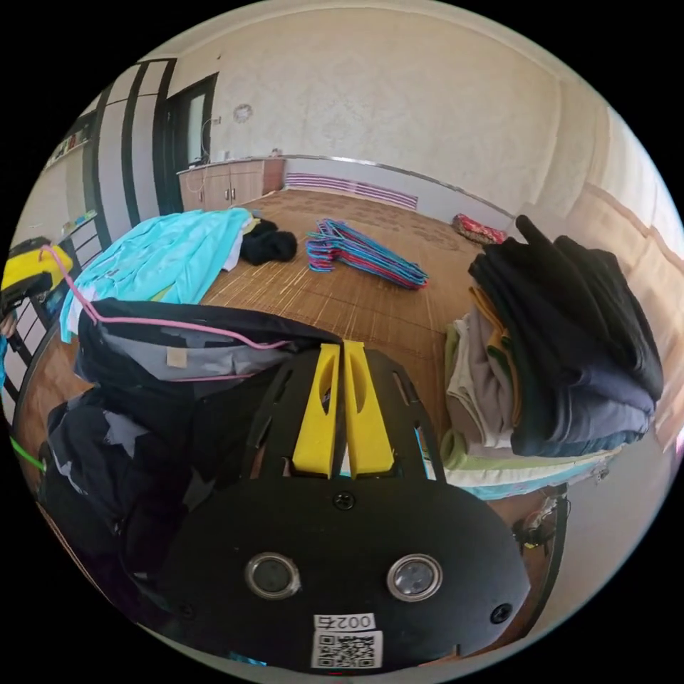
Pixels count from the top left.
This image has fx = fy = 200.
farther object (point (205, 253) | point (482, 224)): point (482, 224)
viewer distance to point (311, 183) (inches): 73
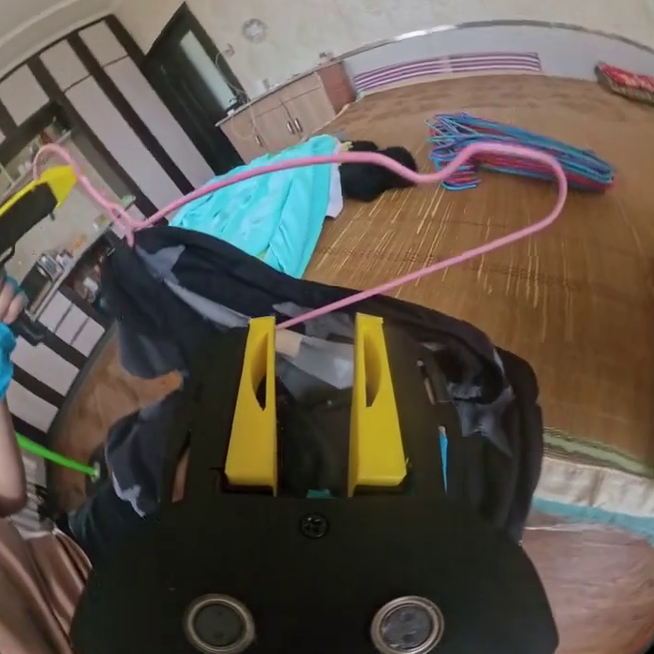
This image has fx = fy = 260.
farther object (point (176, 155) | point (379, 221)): point (176, 155)
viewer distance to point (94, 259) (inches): 96
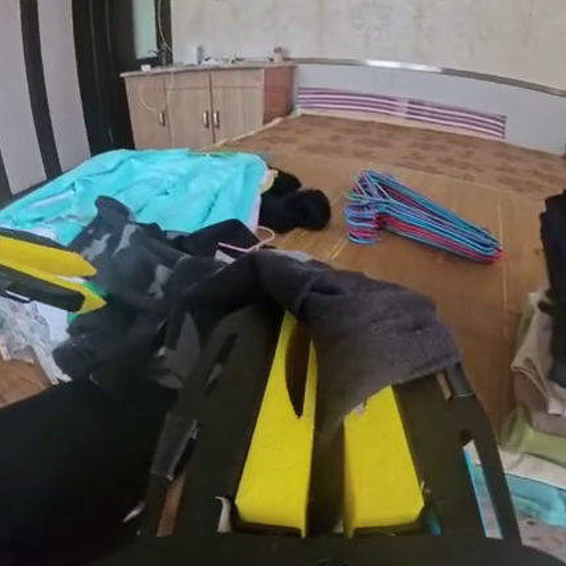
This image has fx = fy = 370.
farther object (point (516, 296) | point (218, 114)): point (218, 114)
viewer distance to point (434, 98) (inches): 88
